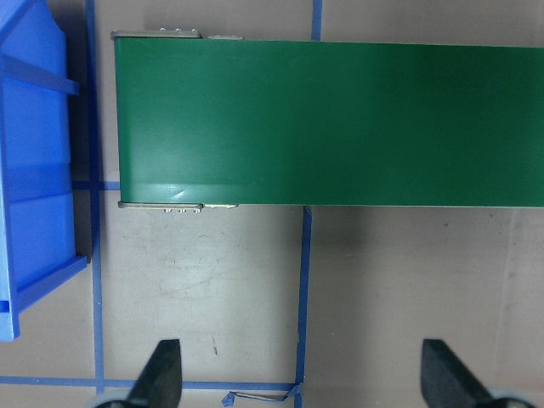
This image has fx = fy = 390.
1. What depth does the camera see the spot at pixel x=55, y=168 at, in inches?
The camera is 15.7 inches from the spot at pixel x=55, y=168.
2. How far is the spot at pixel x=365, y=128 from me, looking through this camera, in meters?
Maybe 0.372 meters.
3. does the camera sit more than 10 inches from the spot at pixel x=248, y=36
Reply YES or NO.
YES
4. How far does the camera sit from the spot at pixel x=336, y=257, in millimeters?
The camera is 458 millimeters from the spot at pixel x=336, y=257.
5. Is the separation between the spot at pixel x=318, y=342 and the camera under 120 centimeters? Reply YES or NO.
YES
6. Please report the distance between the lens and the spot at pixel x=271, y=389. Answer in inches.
18.9 inches.
